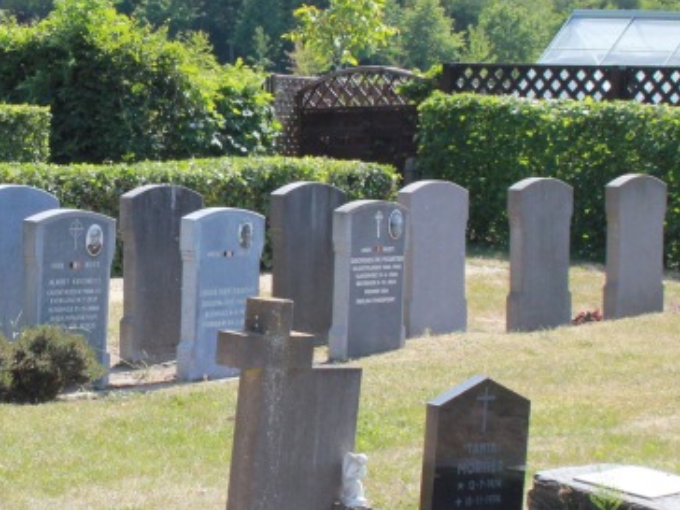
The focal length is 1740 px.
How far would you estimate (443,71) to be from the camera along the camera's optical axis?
86.4 ft

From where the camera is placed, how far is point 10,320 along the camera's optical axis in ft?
41.6

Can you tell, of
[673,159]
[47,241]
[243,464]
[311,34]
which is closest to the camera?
[243,464]

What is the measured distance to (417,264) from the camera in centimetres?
1524

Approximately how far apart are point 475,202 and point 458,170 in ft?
1.61

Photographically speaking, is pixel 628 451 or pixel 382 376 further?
pixel 382 376

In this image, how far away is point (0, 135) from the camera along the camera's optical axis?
19897 millimetres

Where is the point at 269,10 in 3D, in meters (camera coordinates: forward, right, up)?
(75.10, -3.01, 10.58)

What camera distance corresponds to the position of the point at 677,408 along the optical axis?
1195 cm

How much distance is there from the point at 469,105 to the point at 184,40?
166 inches

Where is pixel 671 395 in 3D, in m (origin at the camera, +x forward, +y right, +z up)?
(12.41, 2.26, -0.96)

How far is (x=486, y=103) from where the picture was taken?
923 inches

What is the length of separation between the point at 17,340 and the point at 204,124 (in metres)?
10.8

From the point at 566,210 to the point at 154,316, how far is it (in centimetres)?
456

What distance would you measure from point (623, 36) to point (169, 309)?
79.0 feet

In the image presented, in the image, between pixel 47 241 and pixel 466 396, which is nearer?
pixel 466 396

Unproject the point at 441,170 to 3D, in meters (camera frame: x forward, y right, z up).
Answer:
(23.94, 1.37, 1.15)

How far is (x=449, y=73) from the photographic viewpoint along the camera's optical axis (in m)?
26.1

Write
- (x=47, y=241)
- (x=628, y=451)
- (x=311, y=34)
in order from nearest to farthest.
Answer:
(x=628, y=451) < (x=47, y=241) < (x=311, y=34)

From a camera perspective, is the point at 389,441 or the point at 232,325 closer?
the point at 389,441

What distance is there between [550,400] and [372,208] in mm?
2865

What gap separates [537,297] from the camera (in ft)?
52.7

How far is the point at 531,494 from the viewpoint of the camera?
325 inches
